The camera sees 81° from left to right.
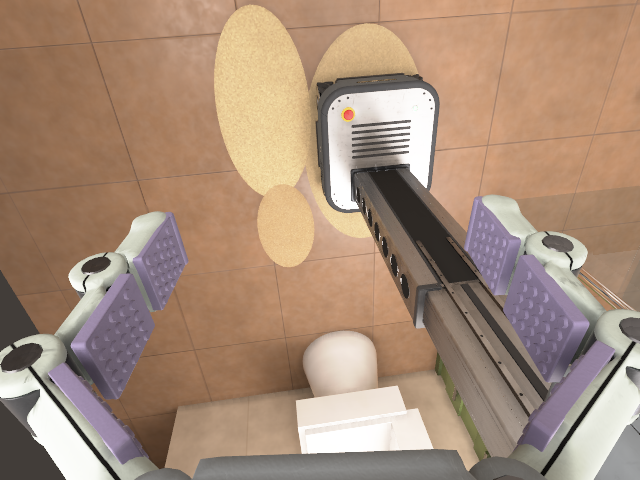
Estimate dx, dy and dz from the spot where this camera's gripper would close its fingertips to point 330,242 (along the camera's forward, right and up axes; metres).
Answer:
(1.672, 0.049, -0.016)

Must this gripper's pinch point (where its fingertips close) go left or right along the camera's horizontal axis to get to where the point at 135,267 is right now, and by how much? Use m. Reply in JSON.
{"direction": "left", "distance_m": 0.057}

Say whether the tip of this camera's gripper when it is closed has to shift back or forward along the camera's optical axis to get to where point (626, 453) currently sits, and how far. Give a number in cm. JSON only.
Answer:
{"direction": "forward", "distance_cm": 16.7}

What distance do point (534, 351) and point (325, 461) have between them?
72 millimetres

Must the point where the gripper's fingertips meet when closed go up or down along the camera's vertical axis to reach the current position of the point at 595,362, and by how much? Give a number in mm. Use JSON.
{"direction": "down", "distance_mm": 29}

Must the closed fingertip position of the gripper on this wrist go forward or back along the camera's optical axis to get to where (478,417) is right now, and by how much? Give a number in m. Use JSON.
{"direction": "forward", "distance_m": 0.464}

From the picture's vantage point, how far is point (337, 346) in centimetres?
204.8

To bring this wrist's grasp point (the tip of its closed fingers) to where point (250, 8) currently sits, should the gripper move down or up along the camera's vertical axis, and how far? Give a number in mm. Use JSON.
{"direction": "up", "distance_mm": 784}

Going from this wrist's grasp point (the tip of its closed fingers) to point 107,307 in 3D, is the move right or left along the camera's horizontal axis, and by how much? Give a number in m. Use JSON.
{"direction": "left", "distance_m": 0.055}

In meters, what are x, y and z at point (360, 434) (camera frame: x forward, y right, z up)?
(1.712, 0.185, -0.886)

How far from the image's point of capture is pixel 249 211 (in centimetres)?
167.5

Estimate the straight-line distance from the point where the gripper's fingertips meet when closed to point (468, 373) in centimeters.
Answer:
58.9

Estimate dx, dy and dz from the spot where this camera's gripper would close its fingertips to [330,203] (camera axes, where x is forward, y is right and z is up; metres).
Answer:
(1.289, 0.039, 0.135)

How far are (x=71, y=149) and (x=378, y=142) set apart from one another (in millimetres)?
1170

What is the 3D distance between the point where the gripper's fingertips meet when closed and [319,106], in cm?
125.9

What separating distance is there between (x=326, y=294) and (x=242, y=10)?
4.294 ft

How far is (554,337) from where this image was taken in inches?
3.52

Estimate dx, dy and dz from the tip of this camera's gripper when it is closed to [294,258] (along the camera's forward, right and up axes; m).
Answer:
(1.688, -0.125, -0.094)

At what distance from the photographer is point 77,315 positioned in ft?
0.308

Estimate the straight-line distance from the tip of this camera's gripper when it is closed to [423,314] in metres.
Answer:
0.731
